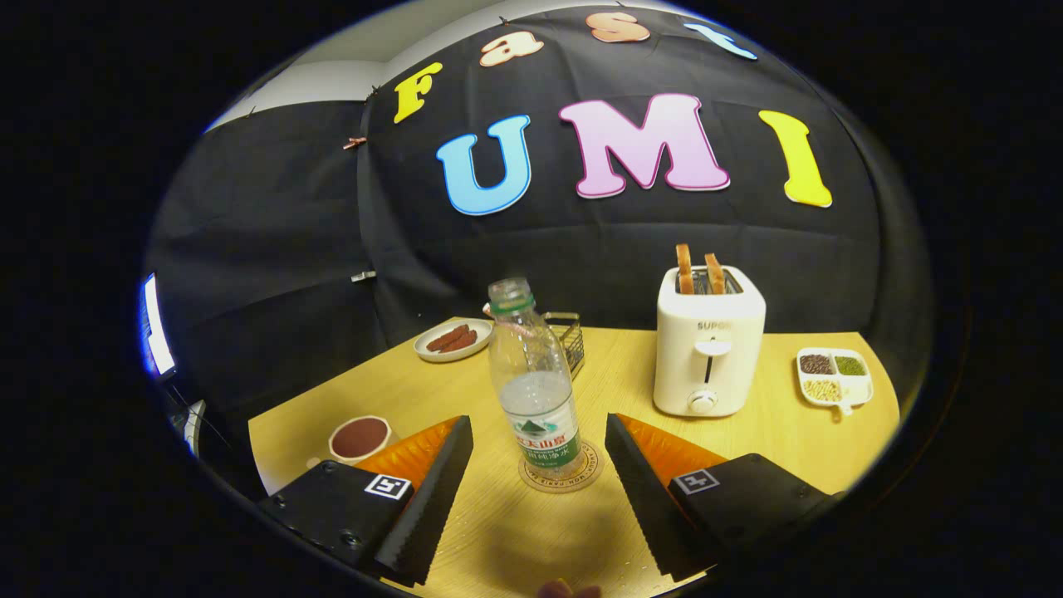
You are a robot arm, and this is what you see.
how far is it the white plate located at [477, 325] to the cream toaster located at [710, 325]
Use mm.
566
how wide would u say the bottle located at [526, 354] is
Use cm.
5.5
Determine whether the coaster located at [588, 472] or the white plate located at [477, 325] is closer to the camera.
coaster
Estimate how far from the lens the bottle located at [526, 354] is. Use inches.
6.9
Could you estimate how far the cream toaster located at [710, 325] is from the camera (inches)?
9.0
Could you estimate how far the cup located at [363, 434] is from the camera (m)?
0.223
